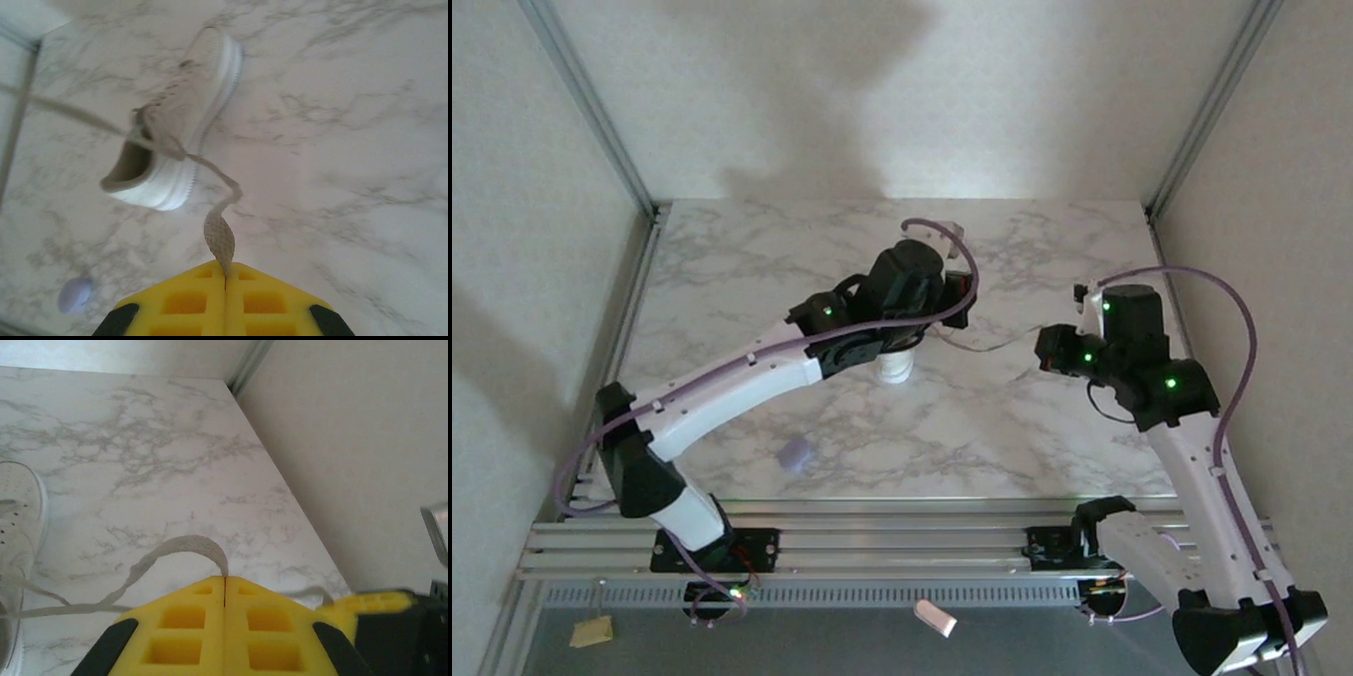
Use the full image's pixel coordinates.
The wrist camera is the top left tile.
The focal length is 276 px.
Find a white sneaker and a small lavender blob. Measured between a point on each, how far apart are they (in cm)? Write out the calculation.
White sneaker: at (175, 120), depth ≈ 34.8 cm
Small lavender blob: at (76, 293), depth ≈ 43.3 cm
Gap in the image plane ≈ 31.2 cm
Depth gap = 43.3 - 34.8 = 8.5 cm
Distance = √(gap in the image plane² + depth gap²) = √(31.2² + 8.5²) = 32.3 cm
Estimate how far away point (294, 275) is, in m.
0.309
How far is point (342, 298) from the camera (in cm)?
28.1
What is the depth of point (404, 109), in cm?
29.6
